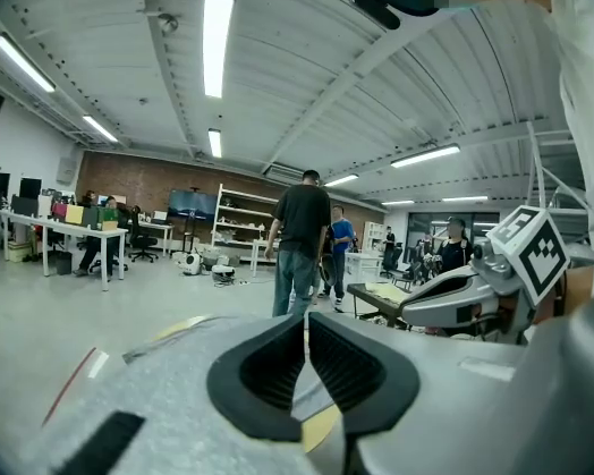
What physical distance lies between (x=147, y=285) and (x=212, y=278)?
3.785ft

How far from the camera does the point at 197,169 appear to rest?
4209mm

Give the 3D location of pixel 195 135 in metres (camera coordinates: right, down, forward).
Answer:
(-2.257, -2.229, 3.111)

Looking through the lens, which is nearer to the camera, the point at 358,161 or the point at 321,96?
the point at 321,96

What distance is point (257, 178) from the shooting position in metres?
4.904

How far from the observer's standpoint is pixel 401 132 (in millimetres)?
2178

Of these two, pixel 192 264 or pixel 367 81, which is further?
pixel 192 264

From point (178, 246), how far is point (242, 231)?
1.789 metres

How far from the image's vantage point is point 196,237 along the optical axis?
4.299 metres

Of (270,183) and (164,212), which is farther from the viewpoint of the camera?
(270,183)

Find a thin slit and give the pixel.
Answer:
(306, 315)

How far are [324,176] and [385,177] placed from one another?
177.5 cm

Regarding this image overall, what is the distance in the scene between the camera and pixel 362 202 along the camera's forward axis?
565.9 cm

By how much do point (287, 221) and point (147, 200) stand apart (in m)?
4.562

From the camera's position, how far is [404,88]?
1371 mm

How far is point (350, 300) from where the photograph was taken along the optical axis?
2920 mm

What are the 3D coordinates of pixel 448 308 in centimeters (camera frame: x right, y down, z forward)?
(15.0, 7.3, 13.0)

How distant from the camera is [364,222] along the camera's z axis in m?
5.879
